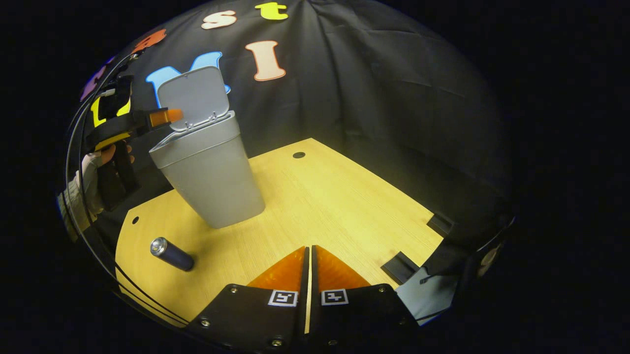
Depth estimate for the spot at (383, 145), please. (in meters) 0.777 m
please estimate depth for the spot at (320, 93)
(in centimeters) 72.8 cm
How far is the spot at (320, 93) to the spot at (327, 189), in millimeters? 610 mm
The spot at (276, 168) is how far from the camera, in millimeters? 615 mm
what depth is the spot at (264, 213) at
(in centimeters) 41.9 cm
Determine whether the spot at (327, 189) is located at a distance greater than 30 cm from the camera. yes
